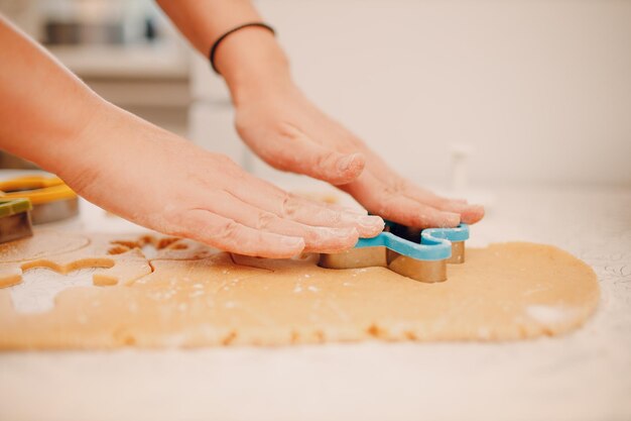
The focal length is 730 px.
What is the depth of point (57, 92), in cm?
36.6
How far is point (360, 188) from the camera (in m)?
0.45
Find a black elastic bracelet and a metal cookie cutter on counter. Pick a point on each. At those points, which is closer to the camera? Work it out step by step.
Black elastic bracelet: pixel (231, 31), depth ≈ 51.4 cm
Metal cookie cutter on counter: pixel (406, 251), depth ≈ 37.6 cm
Comparison: 37.6 < 51.4
Closer: metal cookie cutter on counter
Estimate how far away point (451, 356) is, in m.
0.31
